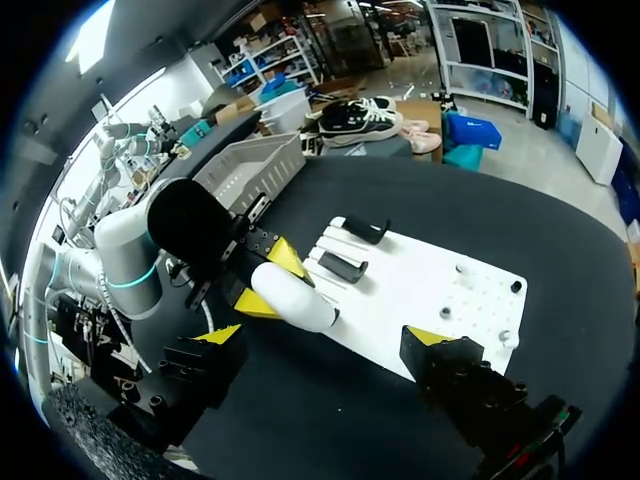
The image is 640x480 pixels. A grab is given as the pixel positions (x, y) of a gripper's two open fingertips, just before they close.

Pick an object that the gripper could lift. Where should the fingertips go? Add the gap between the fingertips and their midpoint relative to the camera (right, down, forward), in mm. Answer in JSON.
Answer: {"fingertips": [[336, 287], [353, 258]], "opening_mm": 43, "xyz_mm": [26, 27, 263]}

